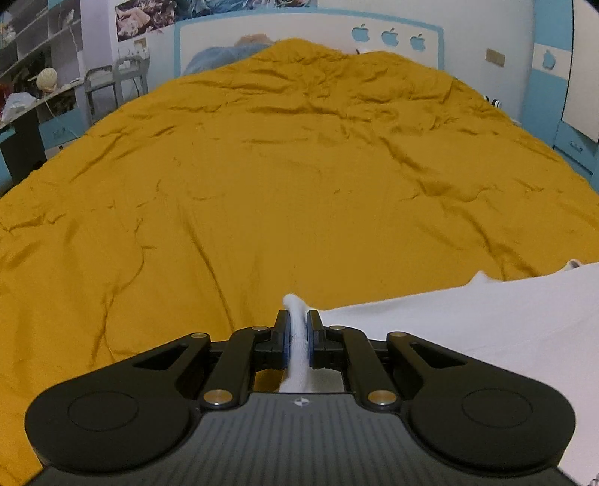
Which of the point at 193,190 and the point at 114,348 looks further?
the point at 193,190

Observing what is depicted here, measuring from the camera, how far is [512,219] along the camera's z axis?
0.274 metres

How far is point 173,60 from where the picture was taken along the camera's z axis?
50.03 inches

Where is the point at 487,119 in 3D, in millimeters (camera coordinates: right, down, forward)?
(672, -469, 752)

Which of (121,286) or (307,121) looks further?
(307,121)

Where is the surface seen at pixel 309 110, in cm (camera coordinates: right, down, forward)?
(2.0, -36.4, 66.2)

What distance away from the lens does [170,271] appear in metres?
0.210

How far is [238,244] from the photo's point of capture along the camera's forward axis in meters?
0.237

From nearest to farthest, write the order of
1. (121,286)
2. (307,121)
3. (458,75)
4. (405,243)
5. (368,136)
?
(121,286)
(405,243)
(368,136)
(307,121)
(458,75)

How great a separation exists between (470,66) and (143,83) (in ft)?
6.534

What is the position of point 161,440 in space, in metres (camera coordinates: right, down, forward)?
(-0.029, 0.040, 0.042)

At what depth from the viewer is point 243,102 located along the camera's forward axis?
732mm

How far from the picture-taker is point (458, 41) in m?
1.126

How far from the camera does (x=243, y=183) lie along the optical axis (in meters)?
0.328

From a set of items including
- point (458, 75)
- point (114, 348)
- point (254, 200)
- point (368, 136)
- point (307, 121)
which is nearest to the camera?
point (114, 348)

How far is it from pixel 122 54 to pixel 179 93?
4.013 ft

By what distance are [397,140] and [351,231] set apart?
0.304 metres

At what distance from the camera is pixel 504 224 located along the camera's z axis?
267 millimetres

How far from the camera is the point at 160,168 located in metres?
0.382

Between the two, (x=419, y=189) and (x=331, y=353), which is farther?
(x=419, y=189)

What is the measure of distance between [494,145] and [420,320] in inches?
23.25

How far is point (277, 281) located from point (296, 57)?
111.3cm

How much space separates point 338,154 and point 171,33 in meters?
1.624
